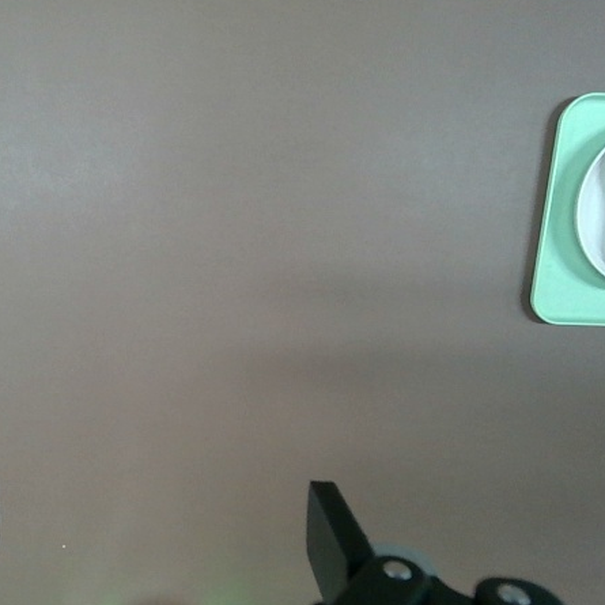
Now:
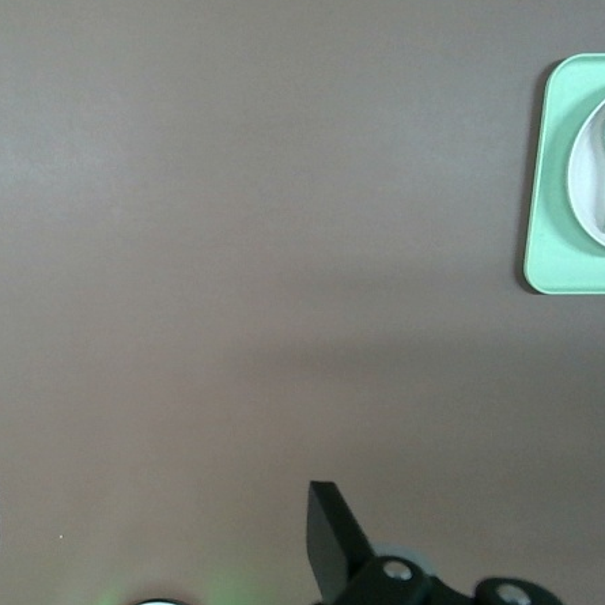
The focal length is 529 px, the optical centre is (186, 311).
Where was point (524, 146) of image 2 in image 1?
[535, 178]
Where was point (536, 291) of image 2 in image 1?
[540, 320]
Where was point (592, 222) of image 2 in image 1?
[598, 255]
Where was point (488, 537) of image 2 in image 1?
[485, 560]
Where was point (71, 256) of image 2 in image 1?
[86, 268]
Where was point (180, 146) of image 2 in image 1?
[198, 164]
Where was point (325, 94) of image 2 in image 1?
[343, 120]
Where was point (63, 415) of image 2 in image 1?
[71, 425]
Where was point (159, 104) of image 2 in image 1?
[180, 122]
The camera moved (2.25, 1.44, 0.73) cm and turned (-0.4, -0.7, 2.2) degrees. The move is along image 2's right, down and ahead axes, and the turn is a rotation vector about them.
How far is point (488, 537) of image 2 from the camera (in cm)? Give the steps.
Same point in image 1: (485, 560)
Lens distortion: small
Corrected for the turn = (485, 560) rotated by (0.4, 0.7, -2.2) degrees = (502, 545)
Parallax in x = 502 - 488 = 14 px
Pixels from centre = 502 - 186 = 316 px
Depth = (focal length * move right - pixels from centre * move ahead) / parallax = (529 * 2.25 - 316 * 0.73) / 14 = (1190.25 - 230.68) / 14 = 959.57 / 14 = 68.5 cm
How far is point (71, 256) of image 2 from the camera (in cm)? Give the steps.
Same point in image 1: (86, 268)
Lens distortion: small
Corrected for the turn = (86, 268) rotated by (0.4, 0.7, -2.2) degrees = (91, 268)
Parallax in x = 91 - 71 = 20 px
Pixels from centre = 91 - 186 = -95 px
Depth = (focal length * move right - pixels from centre * move ahead) / parallax = (529 * 2.25 - (-95) * 0.73) / 20 = (1190.25 - (-69.35)) / 20 = 1259.6 / 20 = 63.0 cm
